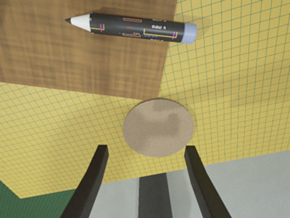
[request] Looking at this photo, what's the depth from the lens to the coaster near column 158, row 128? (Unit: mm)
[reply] about 215 mm
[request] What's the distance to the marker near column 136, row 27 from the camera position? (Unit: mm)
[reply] about 143 mm
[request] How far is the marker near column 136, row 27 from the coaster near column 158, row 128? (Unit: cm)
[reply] about 12.5 cm
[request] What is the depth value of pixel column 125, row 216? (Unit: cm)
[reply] about 43.8 cm
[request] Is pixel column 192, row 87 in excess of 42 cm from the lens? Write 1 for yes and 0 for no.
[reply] 0
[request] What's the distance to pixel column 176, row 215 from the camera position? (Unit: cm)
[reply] about 40.6 cm
